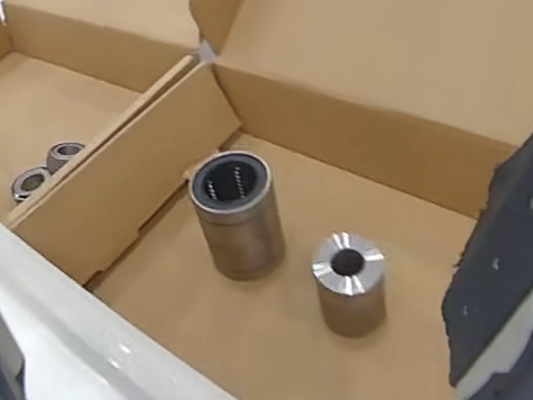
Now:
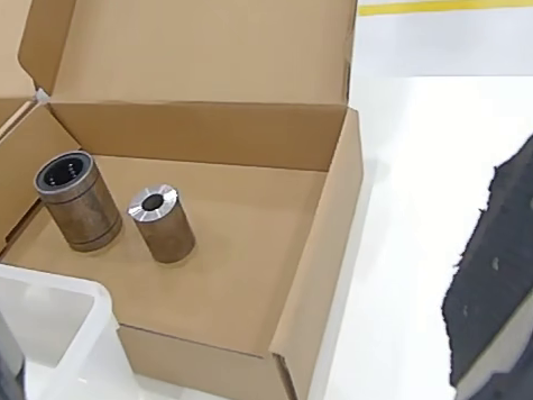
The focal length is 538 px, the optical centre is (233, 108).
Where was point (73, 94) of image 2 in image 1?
[246, 60]
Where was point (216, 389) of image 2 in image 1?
out of view
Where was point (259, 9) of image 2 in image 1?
out of view
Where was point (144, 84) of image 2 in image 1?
[348, 74]
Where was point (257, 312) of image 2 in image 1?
out of view
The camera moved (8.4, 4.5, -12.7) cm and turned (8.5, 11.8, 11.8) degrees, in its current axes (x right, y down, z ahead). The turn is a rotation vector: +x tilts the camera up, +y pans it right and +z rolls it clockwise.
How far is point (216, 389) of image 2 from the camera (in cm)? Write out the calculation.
In image 1: out of view, so can't triangulate
Estimated depth ~ 31.5 cm
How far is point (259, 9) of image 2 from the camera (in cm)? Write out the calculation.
In image 1: out of view, so can't triangulate
Estimated depth ~ 47.1 cm
